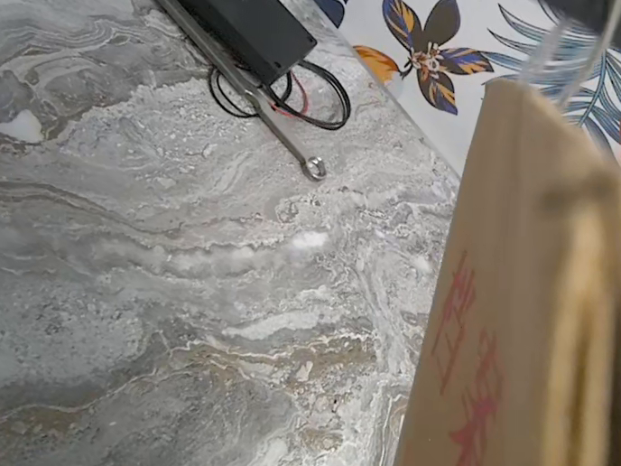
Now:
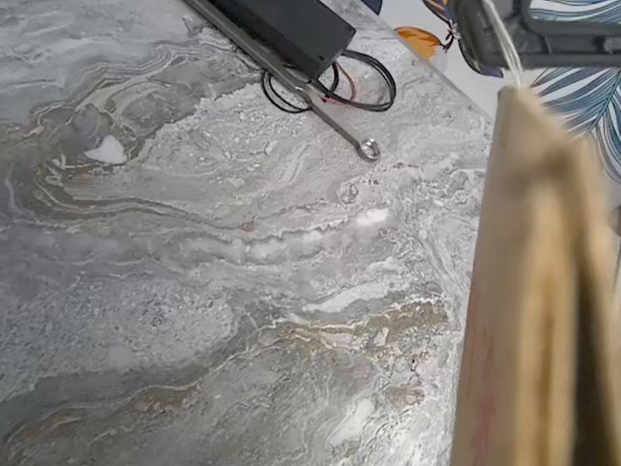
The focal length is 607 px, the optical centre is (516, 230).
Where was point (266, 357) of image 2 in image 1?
[175, 382]
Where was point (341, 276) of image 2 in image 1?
[269, 301]
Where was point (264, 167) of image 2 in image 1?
[198, 170]
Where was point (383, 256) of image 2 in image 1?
[316, 283]
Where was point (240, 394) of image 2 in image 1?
[139, 422]
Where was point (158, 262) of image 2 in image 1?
[63, 261]
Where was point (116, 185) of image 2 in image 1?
[26, 167]
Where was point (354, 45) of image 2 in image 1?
[312, 57]
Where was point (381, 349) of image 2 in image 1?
[302, 385]
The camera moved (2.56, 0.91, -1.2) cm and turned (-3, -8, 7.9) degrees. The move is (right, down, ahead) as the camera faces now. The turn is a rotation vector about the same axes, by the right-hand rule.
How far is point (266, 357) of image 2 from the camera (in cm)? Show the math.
In image 1: (175, 382)
Lens distortion: small, but non-square pixels can throw off triangulation
Depth: about 37.4 cm
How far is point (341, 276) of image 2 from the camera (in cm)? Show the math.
In image 1: (269, 301)
Lens distortion: small
Without the rotation = (269, 301) rotated by (3, 8, -7.9) degrees = (373, 293)
Disparity in x = 373 - 341 = 32 px
Pixels from centre = 373 - 516 = -143 px
Depth = (focal length * move right - pixels from centre * move ahead) / disparity = (607 * 2.56 - (-143) * (-1.2)) / 32 = (1553.92 - 171.6) / 32 = 1382.32 / 32 = 43.2 cm
